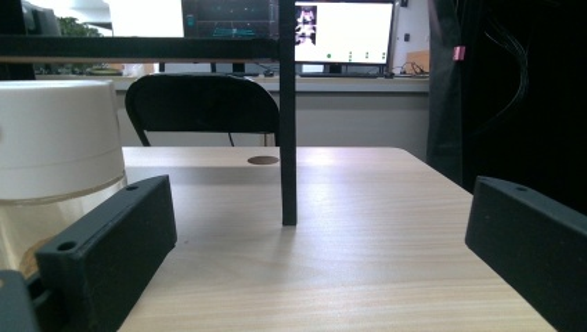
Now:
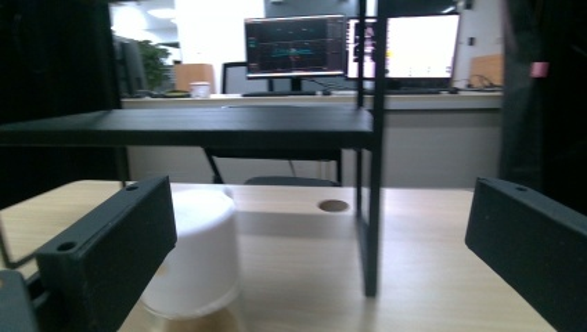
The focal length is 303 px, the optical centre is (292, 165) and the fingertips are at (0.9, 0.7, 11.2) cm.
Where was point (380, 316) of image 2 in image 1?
[295, 239]
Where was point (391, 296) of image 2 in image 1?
[310, 224]
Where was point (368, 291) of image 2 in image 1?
[286, 221]
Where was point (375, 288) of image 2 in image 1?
[295, 219]
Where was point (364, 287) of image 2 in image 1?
[285, 216]
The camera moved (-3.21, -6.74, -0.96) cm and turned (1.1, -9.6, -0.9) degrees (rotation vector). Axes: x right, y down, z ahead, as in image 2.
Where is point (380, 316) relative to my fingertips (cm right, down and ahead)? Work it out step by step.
In image 1: (295, 239)
Lens distortion: small
Without the rotation = (295, 239) rotated by (-1.1, 9.6, 0.9) degrees = (345, 247)
Parallax in y = 247 - 316 = -69 px
Pixels from centre = 247 - 165 = 82 px
Depth = (focal length * move down - pixels from centre * move ahead) / parallax = (303 * (-6.74) - 82 * (-0.96)) / (-69) = (-2042.22 - (-78.72)) / (-69) = -1963.5 / (-69) = 28.5 cm
Right of the camera ≈ 8.3 cm
Down from the camera ≈ 14.4 cm
From the fingertips = (right, down, depth) - fingertips = (8.3, 14.4, 28.5) - (0.9, 0.7, 11.2) = (7.4, 13.7, 17.3) cm
If I closed now, would that point be between the fingertips? no
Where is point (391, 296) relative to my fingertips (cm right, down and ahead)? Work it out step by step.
In image 1: (310, 224)
Lens distortion: small
Without the rotation = (310, 224) rotated by (-1.1, 9.6, 0.9) degrees = (361, 232)
Parallax in y = 232 - 296 = -64 px
Pixels from centre = 232 - 165 = 67 px
Depth = (focal length * move down - pixels from centre * move ahead) / parallax = (303 * (-6.74) - 67 * (-0.96)) / (-64) = (-2042.22 - (-64.32)) / (-64) = -1977.9 / (-64) = 30.9 cm
Right of the camera ≈ 10.2 cm
Down from the camera ≈ 13.5 cm
From the fingertips = (right, down, depth) - fingertips = (10.2, 13.5, 30.9) - (0.9, 0.7, 11.2) = (9.3, 12.8, 19.7) cm
If I closed now, would that point be between the fingertips? no
